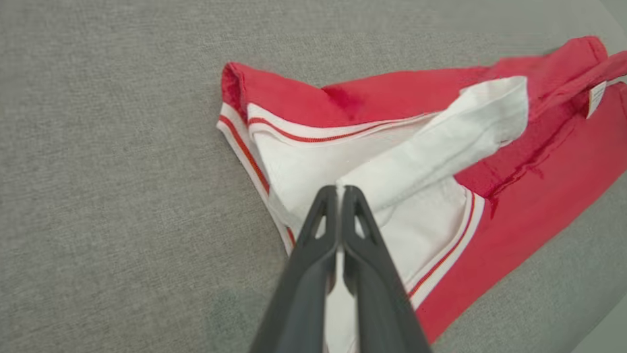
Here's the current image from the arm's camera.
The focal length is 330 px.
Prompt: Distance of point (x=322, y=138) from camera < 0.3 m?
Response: Yes.

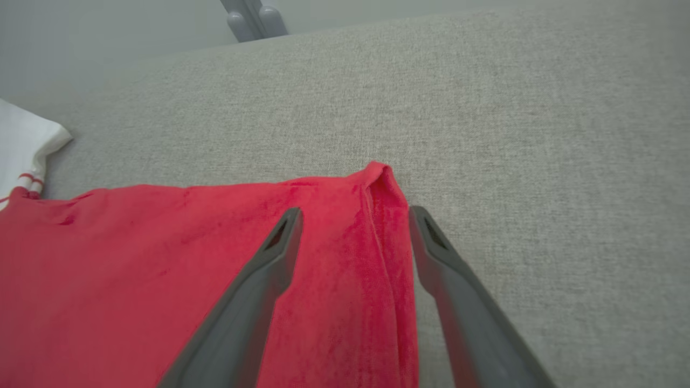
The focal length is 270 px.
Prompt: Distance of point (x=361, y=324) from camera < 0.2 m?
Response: Yes.

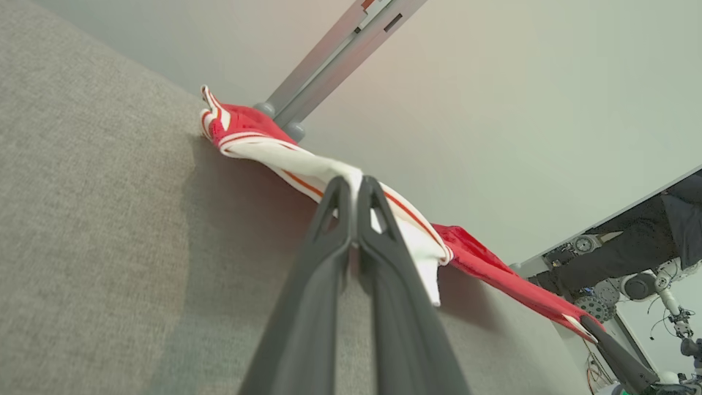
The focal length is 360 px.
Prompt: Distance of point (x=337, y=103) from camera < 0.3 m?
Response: No.

